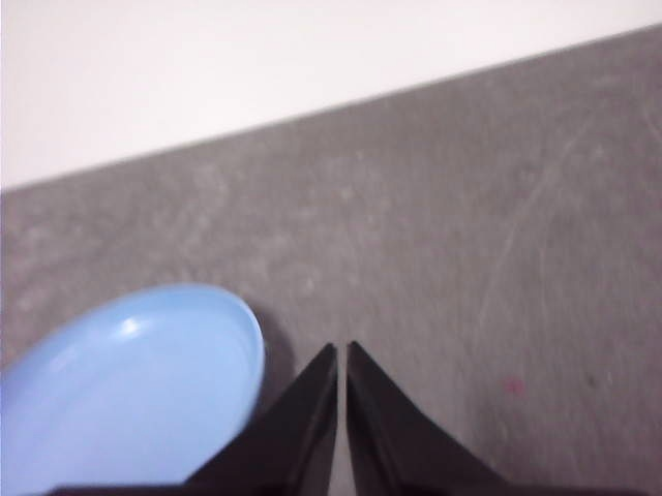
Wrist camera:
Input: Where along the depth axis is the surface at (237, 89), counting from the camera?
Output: It's roughly 66.9 cm from the lens.
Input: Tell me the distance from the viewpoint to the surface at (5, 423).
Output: Approximately 30.0 cm.
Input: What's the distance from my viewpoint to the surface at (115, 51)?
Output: Approximately 64.1 cm.
